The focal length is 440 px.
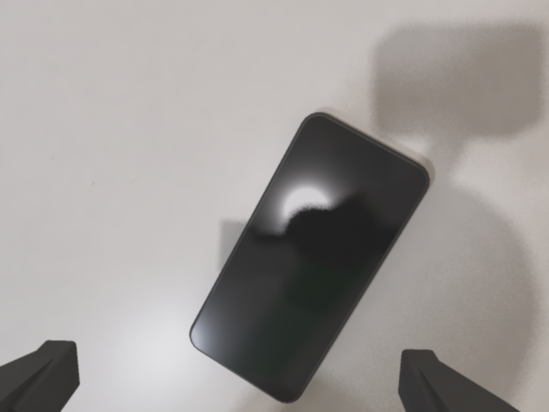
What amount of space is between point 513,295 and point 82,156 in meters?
0.244

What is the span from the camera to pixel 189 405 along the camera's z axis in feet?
0.846

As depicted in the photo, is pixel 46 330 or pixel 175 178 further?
pixel 46 330

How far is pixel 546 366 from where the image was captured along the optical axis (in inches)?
8.62

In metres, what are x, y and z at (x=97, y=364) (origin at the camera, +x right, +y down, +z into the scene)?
(-0.107, 0.096, 0.267)

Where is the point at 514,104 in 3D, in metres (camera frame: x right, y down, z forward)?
(0.114, -0.049, 0.211)

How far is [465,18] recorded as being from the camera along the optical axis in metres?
0.211

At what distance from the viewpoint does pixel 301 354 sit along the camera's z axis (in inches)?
9.19

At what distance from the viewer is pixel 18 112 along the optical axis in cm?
26.1

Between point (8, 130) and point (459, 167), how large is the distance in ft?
0.839

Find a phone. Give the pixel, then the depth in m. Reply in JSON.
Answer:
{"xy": [307, 255], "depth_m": 0.228}

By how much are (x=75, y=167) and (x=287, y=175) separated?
12.7 cm

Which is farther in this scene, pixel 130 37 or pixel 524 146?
pixel 130 37

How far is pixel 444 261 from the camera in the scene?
0.223m

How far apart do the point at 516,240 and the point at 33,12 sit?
0.949ft

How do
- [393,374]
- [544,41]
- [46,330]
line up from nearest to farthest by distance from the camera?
1. [544,41]
2. [393,374]
3. [46,330]

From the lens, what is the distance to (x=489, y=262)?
8.64 inches

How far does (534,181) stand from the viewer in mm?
212
